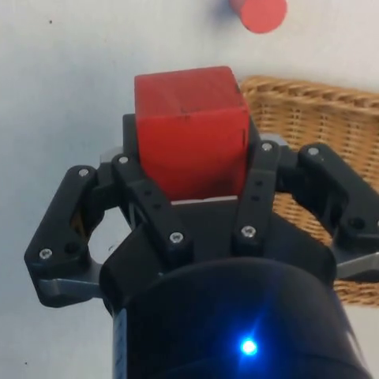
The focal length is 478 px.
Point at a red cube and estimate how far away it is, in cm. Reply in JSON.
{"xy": [191, 127], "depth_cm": 17.9}
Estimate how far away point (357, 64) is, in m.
0.375
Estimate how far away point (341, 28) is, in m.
0.361
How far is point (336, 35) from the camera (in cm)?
36.4
